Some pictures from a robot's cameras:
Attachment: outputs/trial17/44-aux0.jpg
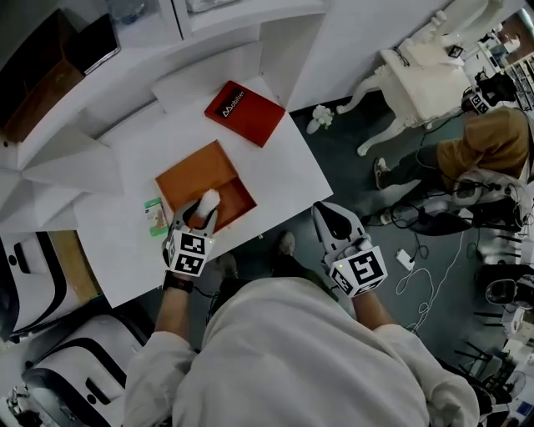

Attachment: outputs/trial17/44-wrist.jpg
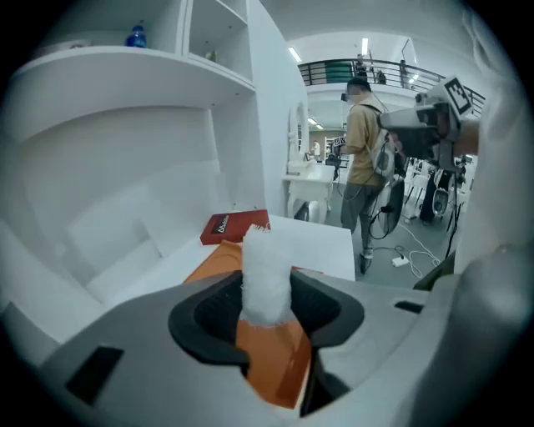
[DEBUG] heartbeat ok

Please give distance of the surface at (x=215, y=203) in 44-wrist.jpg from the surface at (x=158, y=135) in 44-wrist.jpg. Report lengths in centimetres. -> Close to 36.3 centimeters.
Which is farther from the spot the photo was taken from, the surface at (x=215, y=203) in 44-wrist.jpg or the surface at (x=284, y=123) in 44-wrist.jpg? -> The surface at (x=284, y=123) in 44-wrist.jpg.
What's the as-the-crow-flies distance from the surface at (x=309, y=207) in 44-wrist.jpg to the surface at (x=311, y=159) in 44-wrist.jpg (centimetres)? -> About 80.6 centimeters apart.
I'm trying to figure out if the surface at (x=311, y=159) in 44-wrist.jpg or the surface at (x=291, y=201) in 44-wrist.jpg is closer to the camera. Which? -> The surface at (x=291, y=201) in 44-wrist.jpg is closer.
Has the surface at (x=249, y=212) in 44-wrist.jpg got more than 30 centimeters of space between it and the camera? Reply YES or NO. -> YES.
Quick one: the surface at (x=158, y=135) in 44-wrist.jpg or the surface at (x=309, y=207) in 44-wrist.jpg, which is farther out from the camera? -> The farther one is the surface at (x=309, y=207) in 44-wrist.jpg.
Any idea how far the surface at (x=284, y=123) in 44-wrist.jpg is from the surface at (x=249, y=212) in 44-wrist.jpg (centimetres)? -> Looks like 96.7 centimeters.
